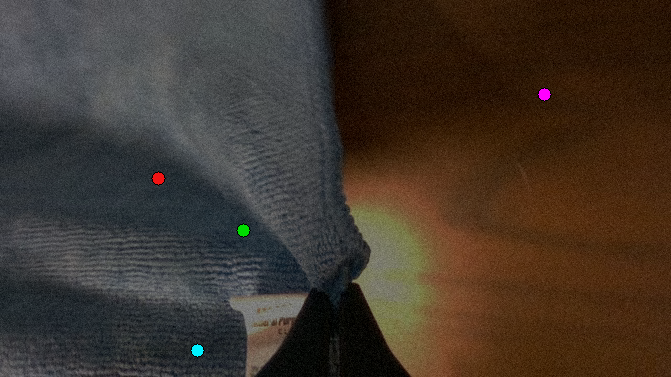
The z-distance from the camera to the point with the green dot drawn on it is 6.0 in.
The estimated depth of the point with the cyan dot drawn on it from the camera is 5.7 in.
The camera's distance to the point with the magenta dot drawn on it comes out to 4.7 in.
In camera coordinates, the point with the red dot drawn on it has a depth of 6.8 in.
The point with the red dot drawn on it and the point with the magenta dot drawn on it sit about 6.9 in from each other.
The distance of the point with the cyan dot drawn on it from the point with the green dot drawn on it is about 2.1 in.
